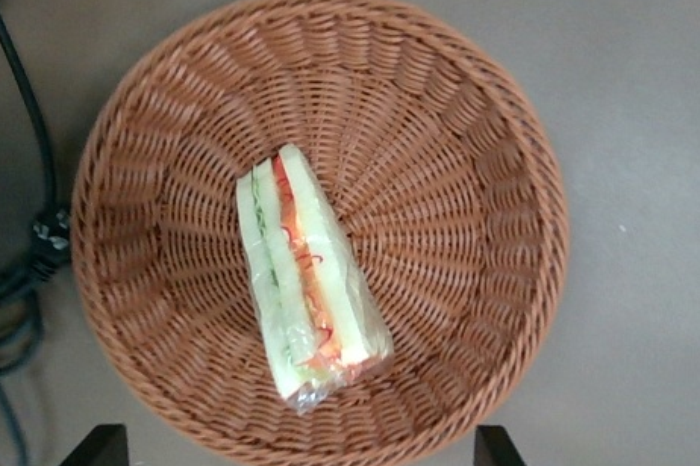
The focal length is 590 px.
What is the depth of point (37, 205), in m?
0.401
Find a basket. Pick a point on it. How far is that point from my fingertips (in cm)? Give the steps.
Where the fingertips would meet: pixel (305, 433), depth: about 16.3 cm
Basket: pixel (425, 146), depth: about 37.0 cm
Ahead = object depth - fingertip depth = 37.0 - 16.3 = 20.7 cm
Right of the fingertips: about 6.0 cm
Down from the fingertips: about -11.5 cm
Straight-line distance = sqrt(ahead^2 + right^2 + down^2) = sqrt(20.7^2 + 6.0^2 + (-11.5)^2) = 24.4 cm
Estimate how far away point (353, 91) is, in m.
0.366
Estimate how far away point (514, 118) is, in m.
0.324
